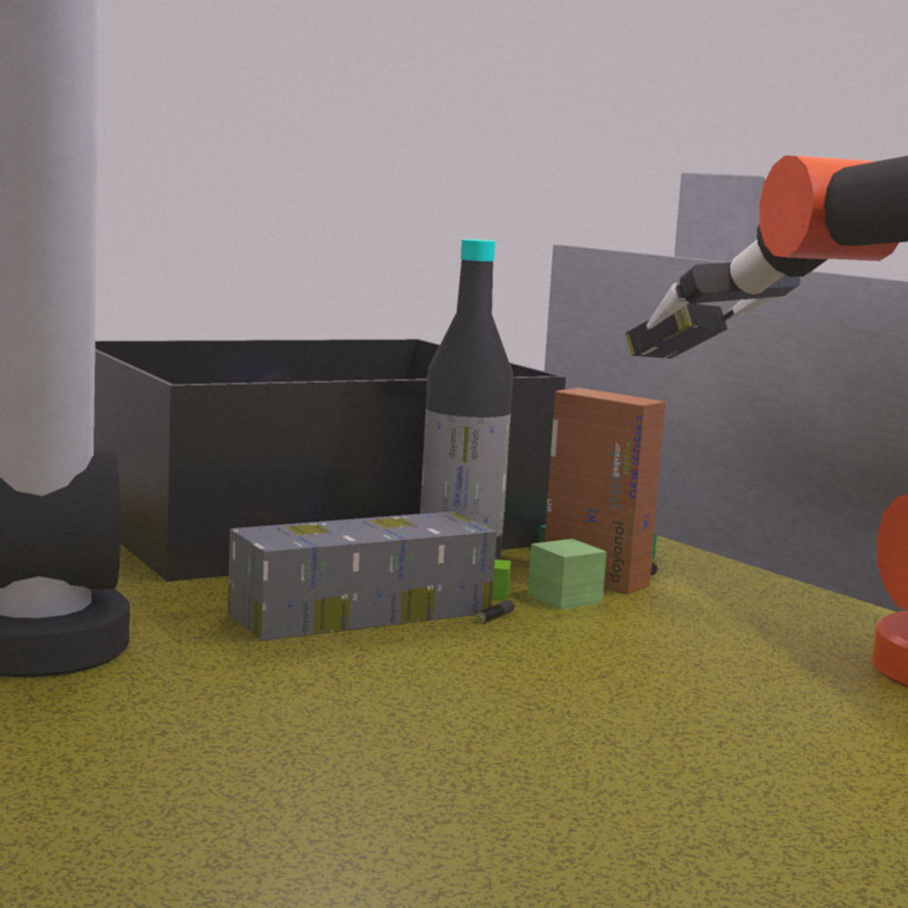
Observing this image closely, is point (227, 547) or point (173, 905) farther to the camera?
point (227, 547)

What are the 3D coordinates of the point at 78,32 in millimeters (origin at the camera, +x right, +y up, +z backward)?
(-240, 269, -892)

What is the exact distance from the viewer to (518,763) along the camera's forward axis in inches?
33.99

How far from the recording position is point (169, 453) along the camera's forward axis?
1.176 metres

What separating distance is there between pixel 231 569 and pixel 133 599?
0.096 m

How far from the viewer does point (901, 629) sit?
1065 millimetres

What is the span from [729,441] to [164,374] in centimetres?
68.8

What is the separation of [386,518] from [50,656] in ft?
1.043

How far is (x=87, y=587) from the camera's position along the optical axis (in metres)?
1.003

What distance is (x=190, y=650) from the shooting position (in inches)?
40.56

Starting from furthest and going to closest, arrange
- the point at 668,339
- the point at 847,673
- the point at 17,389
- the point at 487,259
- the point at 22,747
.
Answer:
the point at 668,339 → the point at 487,259 → the point at 847,673 → the point at 17,389 → the point at 22,747

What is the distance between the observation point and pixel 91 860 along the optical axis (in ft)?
2.336

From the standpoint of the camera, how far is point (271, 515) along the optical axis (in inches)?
48.60

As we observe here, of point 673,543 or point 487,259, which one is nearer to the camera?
point 487,259

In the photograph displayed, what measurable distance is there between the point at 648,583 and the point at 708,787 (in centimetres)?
43.2

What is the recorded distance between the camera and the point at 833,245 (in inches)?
48.61

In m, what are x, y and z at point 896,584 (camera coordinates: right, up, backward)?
(0.335, -0.099, -1.058)

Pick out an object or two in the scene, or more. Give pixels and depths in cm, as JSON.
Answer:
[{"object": "box", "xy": [676, 331], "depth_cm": 146.1}]
